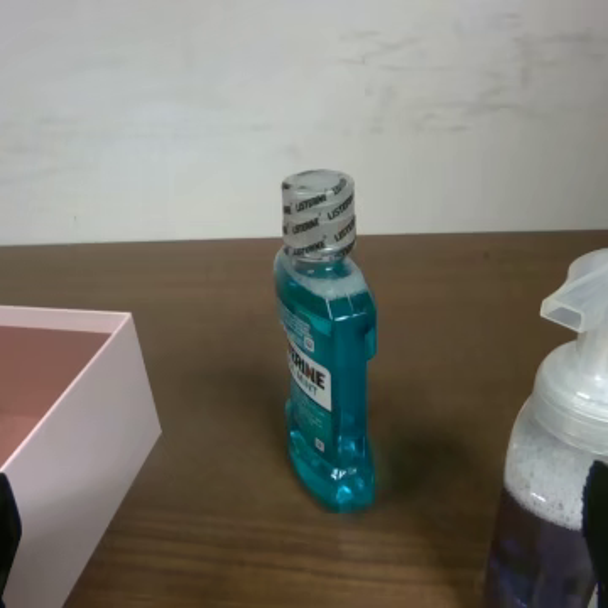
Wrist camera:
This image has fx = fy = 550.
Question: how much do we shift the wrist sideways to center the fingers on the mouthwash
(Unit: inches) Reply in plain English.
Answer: Maybe 0.8 inches to the right.

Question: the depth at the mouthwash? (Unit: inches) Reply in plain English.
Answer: Estimated at 9.9 inches.

